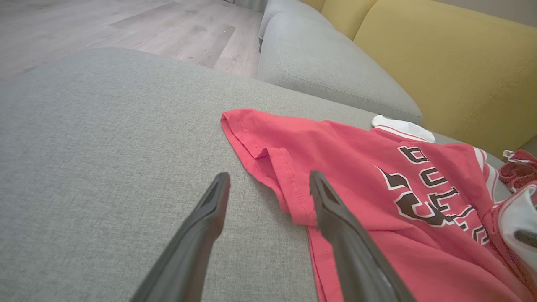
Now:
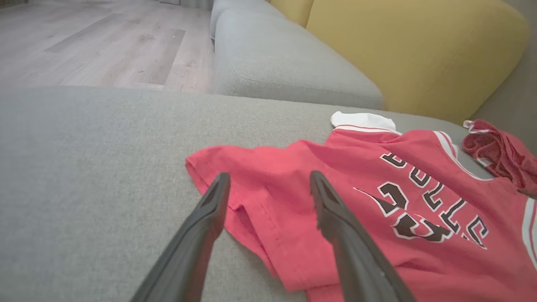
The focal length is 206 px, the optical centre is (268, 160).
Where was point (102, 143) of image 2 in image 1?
[174, 99]
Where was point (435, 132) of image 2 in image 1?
[474, 148]
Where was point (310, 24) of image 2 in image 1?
[357, 37]
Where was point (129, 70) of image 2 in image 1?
[181, 55]
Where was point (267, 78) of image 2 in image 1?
[311, 78]
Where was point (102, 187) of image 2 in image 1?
[173, 131]
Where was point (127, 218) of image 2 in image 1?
[193, 158]
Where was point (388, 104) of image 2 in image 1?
[426, 125]
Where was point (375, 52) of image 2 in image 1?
[421, 72]
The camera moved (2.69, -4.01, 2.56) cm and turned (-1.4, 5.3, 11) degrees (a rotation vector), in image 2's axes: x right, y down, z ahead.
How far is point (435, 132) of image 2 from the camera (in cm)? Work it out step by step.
In image 1: (474, 148)
Lens distortion: too large to triangulate
Estimated depth ≈ 27.9 cm
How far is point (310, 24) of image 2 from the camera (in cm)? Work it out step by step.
In image 1: (357, 37)
Lens distortion: small
Without the rotation = (357, 37) rotated by (1.4, -5.3, -11) degrees = (312, 21)
Shift in y = 21 - 24 = -3 px, too small to triangulate
Estimated depth ≈ 137.6 cm
